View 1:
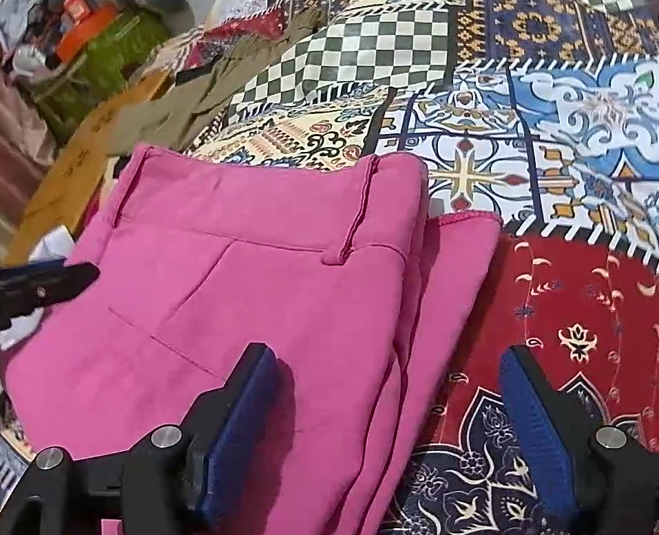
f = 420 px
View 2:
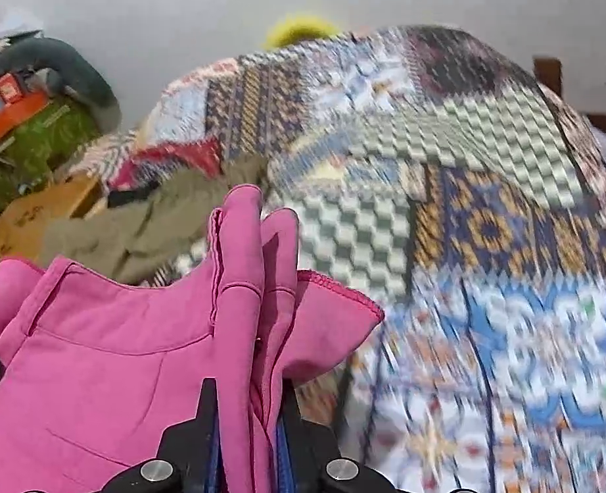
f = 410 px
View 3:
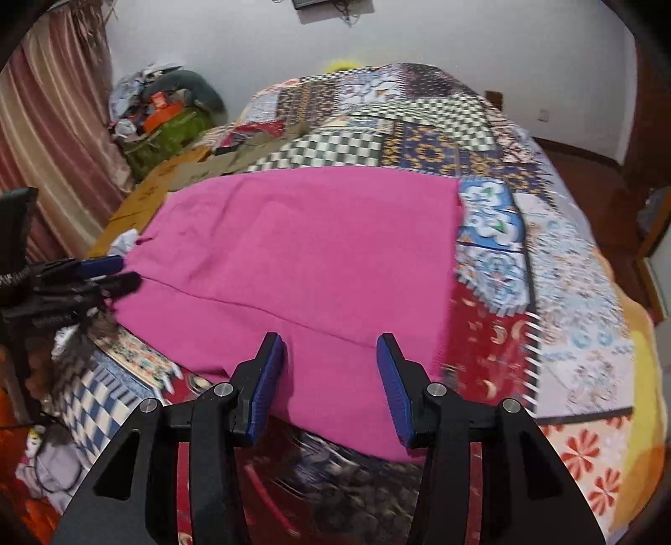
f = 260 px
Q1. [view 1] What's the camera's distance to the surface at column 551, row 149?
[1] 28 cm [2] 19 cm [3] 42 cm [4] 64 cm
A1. [2]

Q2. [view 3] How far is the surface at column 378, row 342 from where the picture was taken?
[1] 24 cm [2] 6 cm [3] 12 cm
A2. [3]

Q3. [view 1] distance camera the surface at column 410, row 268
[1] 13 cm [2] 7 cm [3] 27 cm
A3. [1]

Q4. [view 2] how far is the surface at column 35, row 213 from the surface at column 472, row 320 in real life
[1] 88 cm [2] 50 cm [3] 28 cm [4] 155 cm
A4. [1]

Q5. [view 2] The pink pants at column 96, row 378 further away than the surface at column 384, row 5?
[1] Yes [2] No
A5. [2]

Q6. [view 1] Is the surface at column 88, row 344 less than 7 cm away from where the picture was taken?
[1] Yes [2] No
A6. [2]

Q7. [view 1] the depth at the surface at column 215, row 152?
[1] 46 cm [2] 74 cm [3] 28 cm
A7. [3]

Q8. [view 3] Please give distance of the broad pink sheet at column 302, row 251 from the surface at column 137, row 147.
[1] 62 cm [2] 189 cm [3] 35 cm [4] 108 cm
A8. [2]

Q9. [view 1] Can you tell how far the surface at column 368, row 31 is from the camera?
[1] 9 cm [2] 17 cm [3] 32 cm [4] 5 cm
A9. [3]

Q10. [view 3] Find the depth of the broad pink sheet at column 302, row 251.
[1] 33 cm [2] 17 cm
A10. [2]

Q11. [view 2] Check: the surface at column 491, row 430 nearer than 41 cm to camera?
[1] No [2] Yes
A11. [2]

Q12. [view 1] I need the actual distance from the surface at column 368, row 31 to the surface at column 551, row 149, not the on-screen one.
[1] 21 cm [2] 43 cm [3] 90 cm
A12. [1]

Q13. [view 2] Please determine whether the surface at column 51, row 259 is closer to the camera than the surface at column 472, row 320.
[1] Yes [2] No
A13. [2]

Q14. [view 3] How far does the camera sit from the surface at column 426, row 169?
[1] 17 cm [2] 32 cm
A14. [2]

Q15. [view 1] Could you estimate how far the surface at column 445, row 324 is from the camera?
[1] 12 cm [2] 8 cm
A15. [1]

